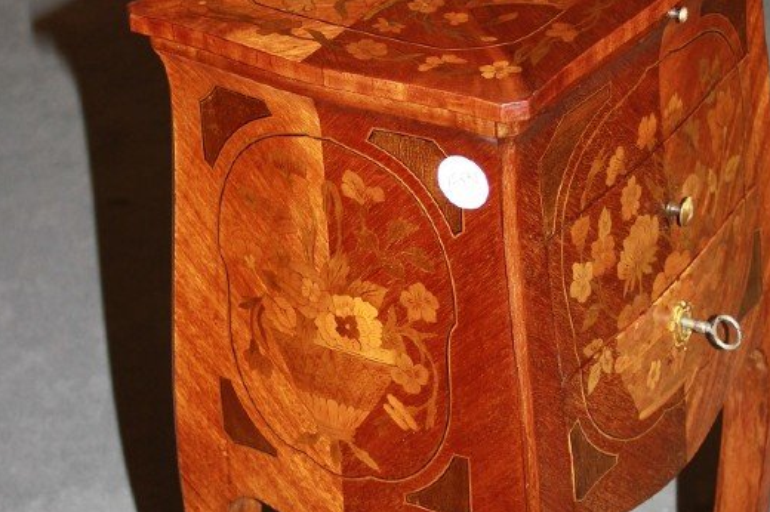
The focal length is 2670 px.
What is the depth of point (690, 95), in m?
1.560
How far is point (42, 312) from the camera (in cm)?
263.1
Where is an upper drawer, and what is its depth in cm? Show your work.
Location: (643, 215)
Opposite edges: (564, 372), (742, 65)
Size in the image = √((742 - 564)² + (372 - 65)²) = 355 px
Real size ≈ 20.3 cm
Distance from the camera = focal length · real size / size in the image = 2670 · 20.3 / 355 = 152.7 cm
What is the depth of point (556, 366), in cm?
148.7
